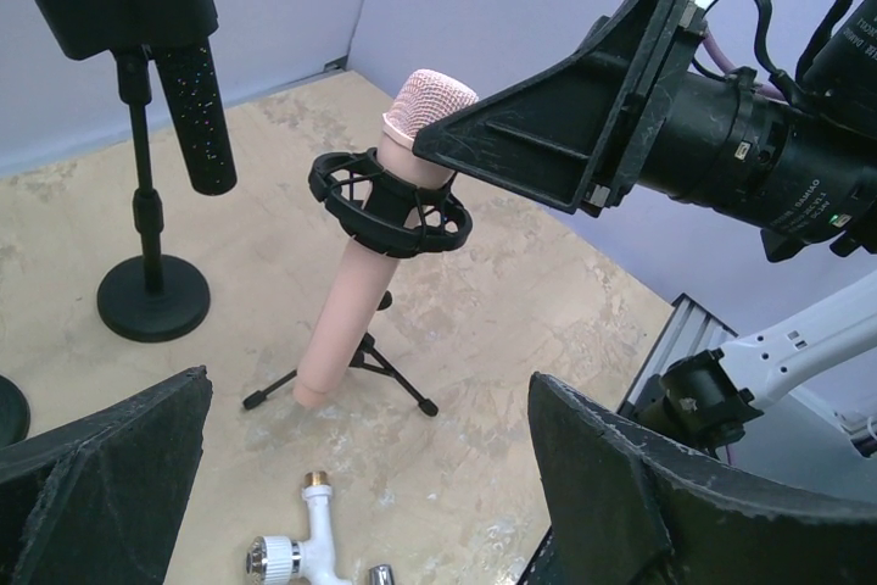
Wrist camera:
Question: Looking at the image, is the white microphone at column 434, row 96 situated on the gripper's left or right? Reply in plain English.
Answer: The white microphone at column 434, row 96 is positioned to the gripper's right.

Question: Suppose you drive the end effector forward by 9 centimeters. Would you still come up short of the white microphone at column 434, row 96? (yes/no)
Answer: Yes.

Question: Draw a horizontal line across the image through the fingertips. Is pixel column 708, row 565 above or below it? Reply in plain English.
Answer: Pixel column 708, row 565 appears below the fingertips in the image.

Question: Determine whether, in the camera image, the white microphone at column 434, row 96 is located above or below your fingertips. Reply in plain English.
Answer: In the camera image, the white microphone at column 434, row 96 is above the fingertips.

